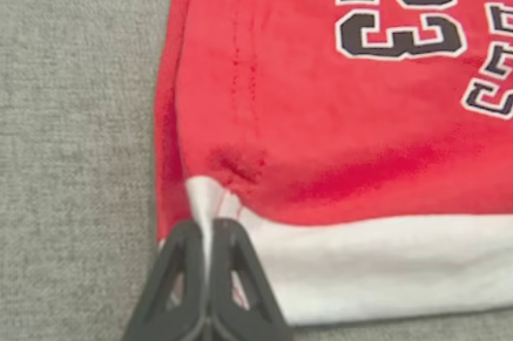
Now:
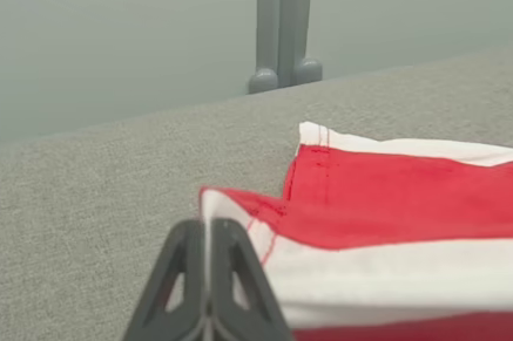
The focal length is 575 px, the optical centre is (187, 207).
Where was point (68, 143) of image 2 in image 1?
out of view
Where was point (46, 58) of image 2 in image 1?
out of view
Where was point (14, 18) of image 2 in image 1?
out of view
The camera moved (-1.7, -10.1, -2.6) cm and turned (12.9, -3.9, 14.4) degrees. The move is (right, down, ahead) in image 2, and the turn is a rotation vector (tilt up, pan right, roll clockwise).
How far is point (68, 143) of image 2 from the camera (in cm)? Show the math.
Match in image 1: out of view, so can't triangulate
Depth ≈ 37.9 cm
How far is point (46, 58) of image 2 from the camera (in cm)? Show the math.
Match in image 1: out of view, so can't triangulate
Depth ≈ 62.8 cm
